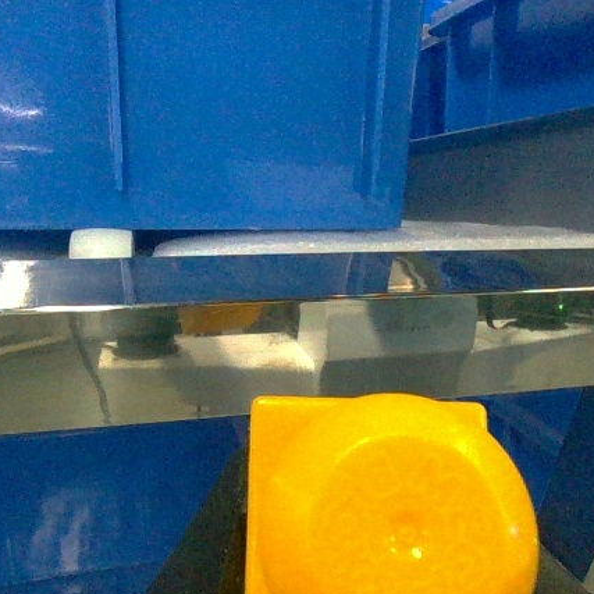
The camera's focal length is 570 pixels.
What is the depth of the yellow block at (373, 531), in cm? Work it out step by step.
Real size ~ 3.3 cm
Edges: (248, 531), (536, 531)
Apparent size = 536 - 248 = 288 px
Distance from the camera = focal length * real size / apparent size = 570 * 3.3 / 288 = 6.5 cm
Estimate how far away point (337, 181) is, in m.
0.23
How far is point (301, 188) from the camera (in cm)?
22.8
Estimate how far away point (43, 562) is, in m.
0.58
